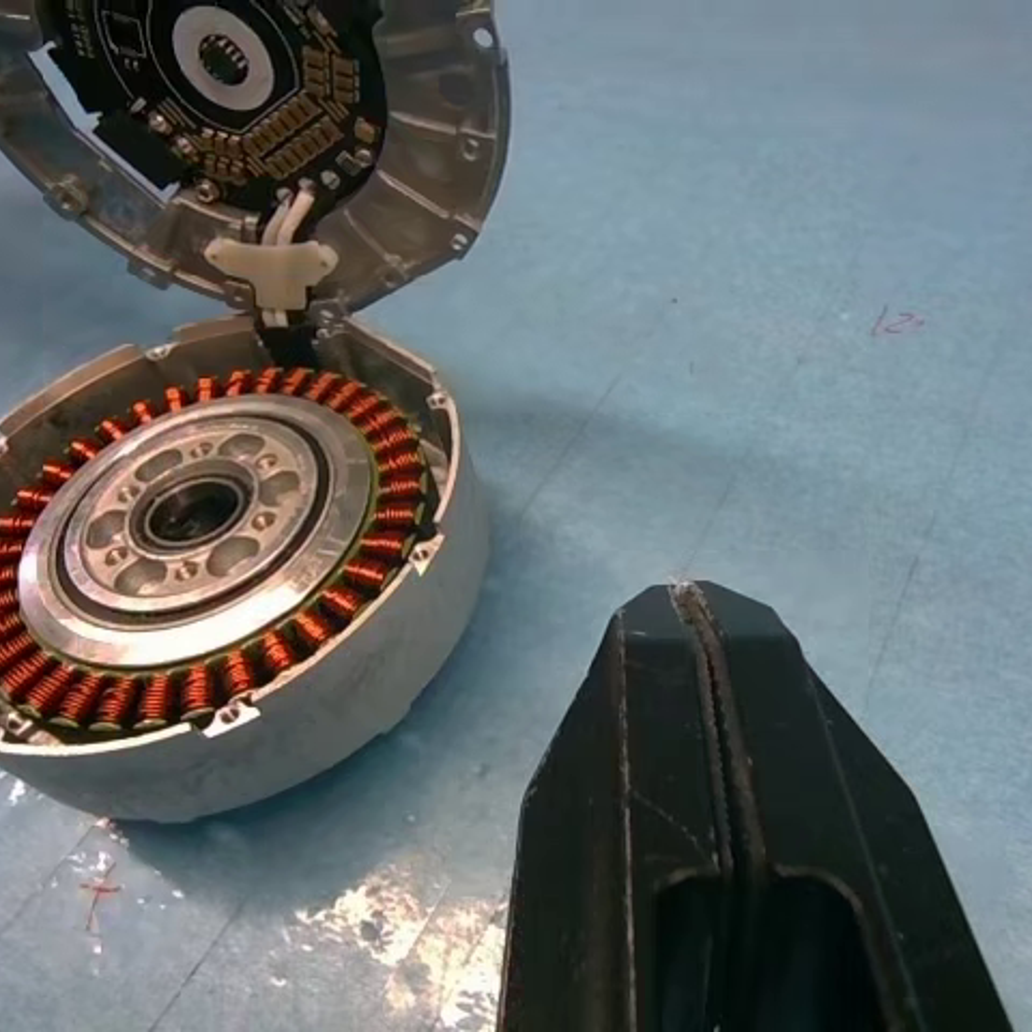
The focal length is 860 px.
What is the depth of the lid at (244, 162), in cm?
16.0
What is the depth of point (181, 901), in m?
0.140
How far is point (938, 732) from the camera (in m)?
0.142
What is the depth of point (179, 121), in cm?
15.2
